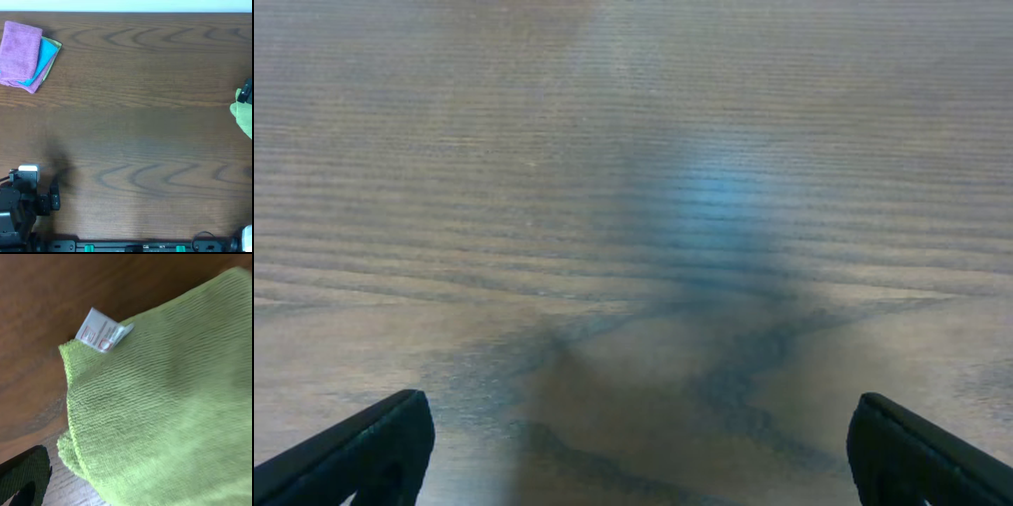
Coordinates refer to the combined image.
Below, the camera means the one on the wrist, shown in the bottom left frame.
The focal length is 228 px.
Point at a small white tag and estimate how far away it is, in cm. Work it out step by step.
Position in the image: (101, 329)
Edge pixels: (83, 321), (120, 339)
Size in pixels = √((120 - 83)² + (339 - 321)²) = 41 px
Physical size ≈ 2.6 cm
Depth = focal length · physical size / size in pixels = 228 · 2.6 / 41 = 14.5 cm
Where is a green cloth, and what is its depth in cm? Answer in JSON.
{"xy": [200, 394], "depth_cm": 15.0}
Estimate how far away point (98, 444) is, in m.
0.143
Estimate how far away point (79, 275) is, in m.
0.155
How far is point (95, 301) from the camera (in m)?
0.157
